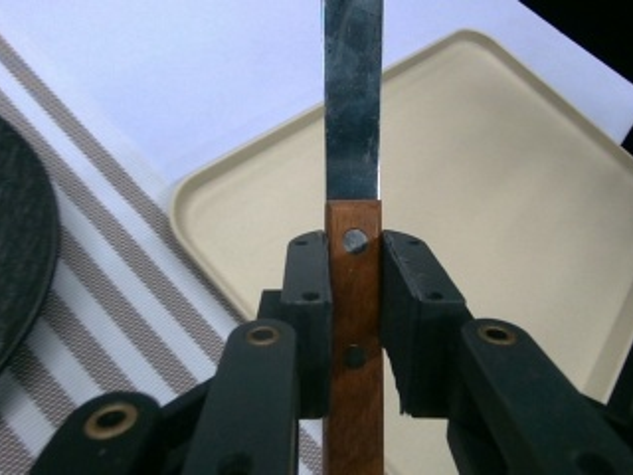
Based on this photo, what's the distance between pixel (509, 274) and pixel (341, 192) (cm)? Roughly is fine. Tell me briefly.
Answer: 25 cm or so.
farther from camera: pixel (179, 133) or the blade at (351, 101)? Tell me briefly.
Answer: Looks like pixel (179, 133).
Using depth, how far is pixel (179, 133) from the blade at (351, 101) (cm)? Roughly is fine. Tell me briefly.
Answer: Looks like 22 cm.
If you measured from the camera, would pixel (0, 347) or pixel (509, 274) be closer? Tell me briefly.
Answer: Closer: pixel (0, 347)
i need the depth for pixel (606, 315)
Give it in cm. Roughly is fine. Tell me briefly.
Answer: About 31 cm.
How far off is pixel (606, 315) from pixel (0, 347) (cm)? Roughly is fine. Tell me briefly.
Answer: Somewhere around 37 cm.
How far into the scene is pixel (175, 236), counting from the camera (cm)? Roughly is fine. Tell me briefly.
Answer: Estimated at 24 cm.
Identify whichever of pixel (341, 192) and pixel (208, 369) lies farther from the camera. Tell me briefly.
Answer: Pixel (208, 369), I'd say.
